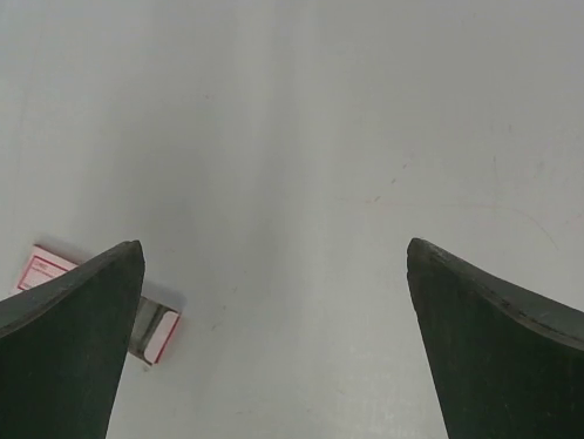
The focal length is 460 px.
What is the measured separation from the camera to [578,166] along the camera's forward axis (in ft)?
1.19

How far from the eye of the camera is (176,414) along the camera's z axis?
32.4cm

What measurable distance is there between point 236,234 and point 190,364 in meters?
0.10

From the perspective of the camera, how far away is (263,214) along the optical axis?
0.35m

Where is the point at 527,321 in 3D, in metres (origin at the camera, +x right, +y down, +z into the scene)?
(0.042, 0.018, 0.083)

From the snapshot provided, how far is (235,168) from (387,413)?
21.0 centimetres

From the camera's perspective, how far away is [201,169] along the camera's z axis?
1.183ft

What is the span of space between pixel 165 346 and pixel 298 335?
0.316ft

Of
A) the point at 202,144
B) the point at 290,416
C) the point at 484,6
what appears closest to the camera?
the point at 290,416

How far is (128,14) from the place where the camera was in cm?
39.1

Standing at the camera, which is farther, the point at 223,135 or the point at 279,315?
the point at 223,135

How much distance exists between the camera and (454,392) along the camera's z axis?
115 millimetres

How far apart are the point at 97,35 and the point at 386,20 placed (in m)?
0.25

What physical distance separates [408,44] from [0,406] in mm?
387

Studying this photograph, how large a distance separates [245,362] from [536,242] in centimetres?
23.4

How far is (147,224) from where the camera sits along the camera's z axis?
1.153ft

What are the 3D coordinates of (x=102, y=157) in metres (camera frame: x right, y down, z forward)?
(-0.153, -0.050, 0.363)

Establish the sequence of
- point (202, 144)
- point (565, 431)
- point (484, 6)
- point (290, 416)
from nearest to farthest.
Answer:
point (565, 431)
point (290, 416)
point (202, 144)
point (484, 6)

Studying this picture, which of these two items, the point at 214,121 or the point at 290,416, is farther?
the point at 214,121

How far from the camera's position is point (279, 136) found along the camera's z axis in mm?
367

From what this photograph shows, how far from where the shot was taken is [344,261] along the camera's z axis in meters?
0.35

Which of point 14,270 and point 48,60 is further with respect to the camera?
point 48,60

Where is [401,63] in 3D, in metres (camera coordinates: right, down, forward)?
(0.091, -0.130, 0.380)
